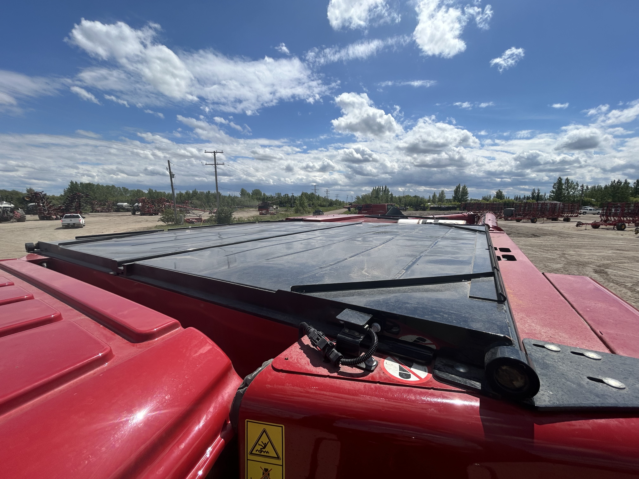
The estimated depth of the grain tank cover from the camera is 4.7 feet.
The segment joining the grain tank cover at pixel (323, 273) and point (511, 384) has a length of 2.8 feet.
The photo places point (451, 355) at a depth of 4.2 feet.
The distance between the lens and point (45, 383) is 4.0 feet.
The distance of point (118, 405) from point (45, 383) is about 1.0 feet.
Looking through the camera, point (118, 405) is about 4.0 feet away.
